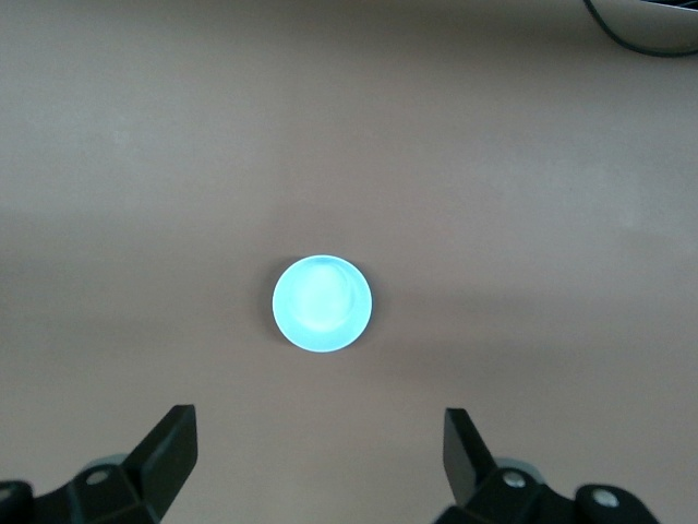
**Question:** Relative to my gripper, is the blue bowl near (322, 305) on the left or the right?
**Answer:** Left.

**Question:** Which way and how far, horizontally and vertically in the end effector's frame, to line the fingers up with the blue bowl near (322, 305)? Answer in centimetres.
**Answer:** Left by 2.4 centimetres; down by 3.9 centimetres.

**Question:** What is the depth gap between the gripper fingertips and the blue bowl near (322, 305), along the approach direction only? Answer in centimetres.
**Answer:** 38.8 centimetres.

